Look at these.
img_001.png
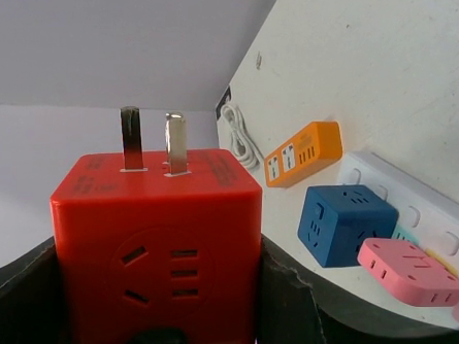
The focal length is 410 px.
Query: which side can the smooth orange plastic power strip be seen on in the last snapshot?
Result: right
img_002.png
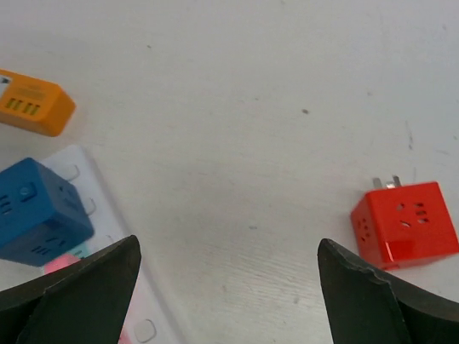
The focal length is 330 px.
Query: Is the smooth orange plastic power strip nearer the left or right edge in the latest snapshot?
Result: left
